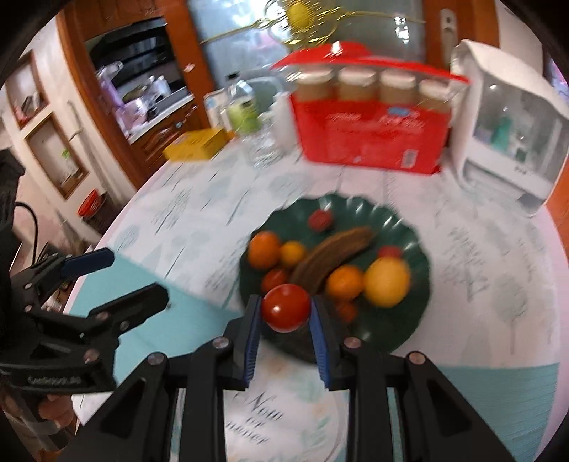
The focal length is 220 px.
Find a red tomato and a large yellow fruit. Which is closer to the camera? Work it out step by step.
Red tomato: at (286, 307), depth ≈ 10.5 cm
Large yellow fruit: at (387, 283), depth ≈ 20.2 cm
Compare the depths: 10.5 < 20.2
Closer to the camera: red tomato
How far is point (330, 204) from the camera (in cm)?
31.6
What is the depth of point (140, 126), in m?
1.010
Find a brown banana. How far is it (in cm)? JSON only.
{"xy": [334, 252], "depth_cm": 24.6}
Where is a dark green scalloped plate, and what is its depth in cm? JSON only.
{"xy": [406, 230], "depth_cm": 26.2}
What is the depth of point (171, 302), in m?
0.287
